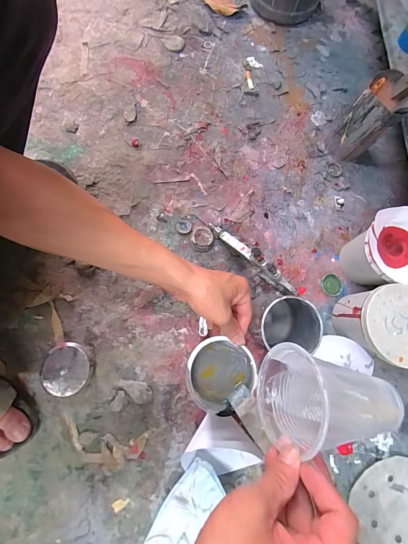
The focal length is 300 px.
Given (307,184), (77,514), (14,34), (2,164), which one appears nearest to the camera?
(14,34)

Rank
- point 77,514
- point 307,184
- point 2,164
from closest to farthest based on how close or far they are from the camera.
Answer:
point 2,164
point 77,514
point 307,184

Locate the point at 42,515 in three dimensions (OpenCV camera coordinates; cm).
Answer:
(-23.6, 34.2, 51.8)

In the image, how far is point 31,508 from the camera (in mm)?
518

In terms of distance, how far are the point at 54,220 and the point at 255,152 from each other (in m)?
0.437

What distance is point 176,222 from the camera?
0.571 metres

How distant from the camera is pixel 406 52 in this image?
19.99 inches

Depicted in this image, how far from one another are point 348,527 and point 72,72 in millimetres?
806

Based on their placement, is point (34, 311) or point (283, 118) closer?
point (34, 311)

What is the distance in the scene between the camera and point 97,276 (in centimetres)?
55.4

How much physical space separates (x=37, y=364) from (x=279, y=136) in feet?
2.041

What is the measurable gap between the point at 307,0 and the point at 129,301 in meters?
0.747

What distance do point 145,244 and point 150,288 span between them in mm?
213

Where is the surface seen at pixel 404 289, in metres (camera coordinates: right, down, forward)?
(0.290, 0.016, 0.446)

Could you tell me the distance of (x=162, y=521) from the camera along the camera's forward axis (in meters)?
0.519

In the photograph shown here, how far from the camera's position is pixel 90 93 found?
59.0 centimetres

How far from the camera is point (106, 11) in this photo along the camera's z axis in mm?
617

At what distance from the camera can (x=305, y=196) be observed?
0.592m

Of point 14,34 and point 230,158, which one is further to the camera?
point 230,158

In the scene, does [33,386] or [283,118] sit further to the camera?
[283,118]

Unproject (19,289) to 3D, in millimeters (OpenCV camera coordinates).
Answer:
(-323, 20, 547)

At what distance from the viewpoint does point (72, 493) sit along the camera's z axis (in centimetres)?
52.2

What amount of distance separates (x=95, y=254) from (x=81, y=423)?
12.67 inches
